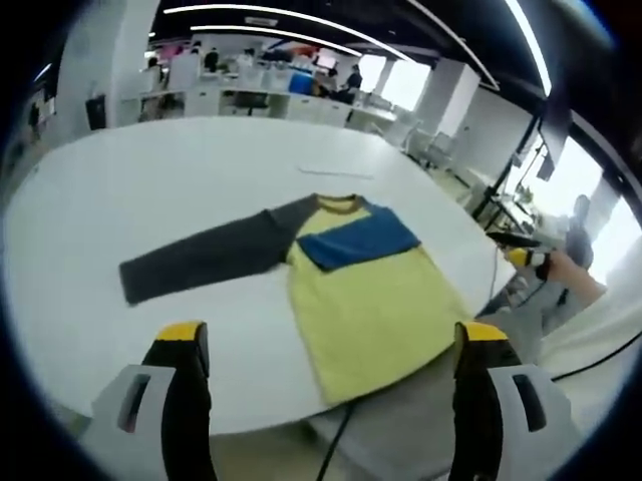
sensor-to-long-sleeved shirt at (366, 301) distance (centimetres):
35
depth reading for the white table at (150, 190) (centimetres):
37
measured depth of pixel (369, 286) (centimetres):
38
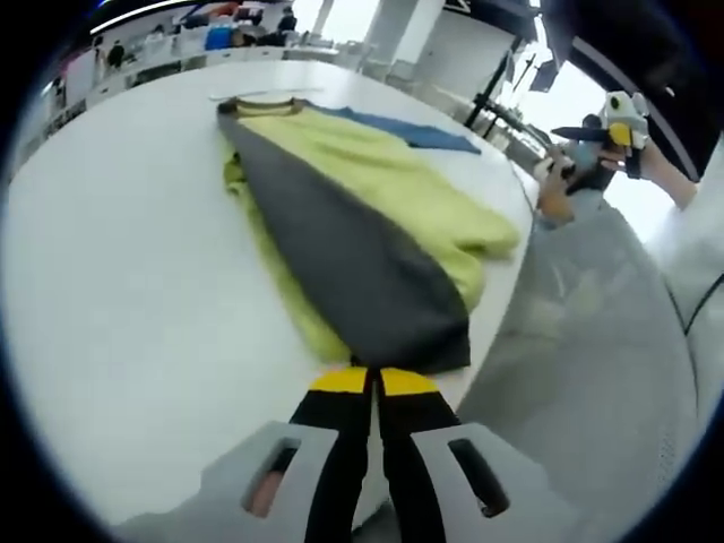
sensor-to-grey sleeve at (350, 255) distance (centimetres):
16
depth reading for pixel (234, 210) (centimetres):
17
measured depth of pixel (275, 167) (centimetres):
18
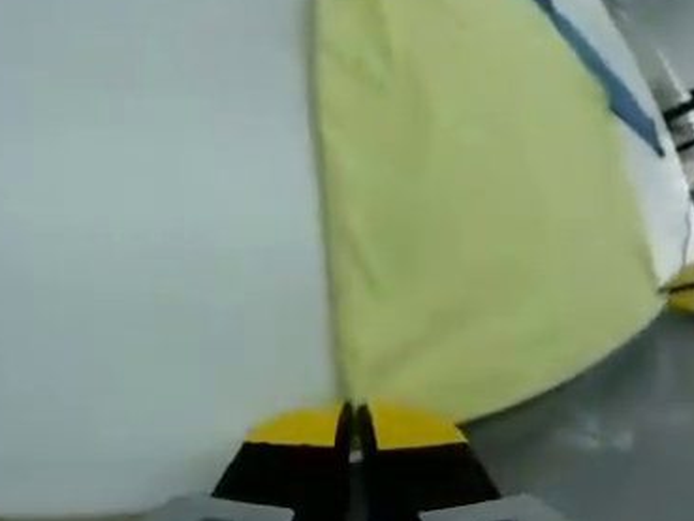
sensor-to-pixel (153, 292) distance (centimetres):
11
depth reading for pixel (322, 46) (centimetres):
16
measured depth of pixel (424, 298) (centimetres):
15
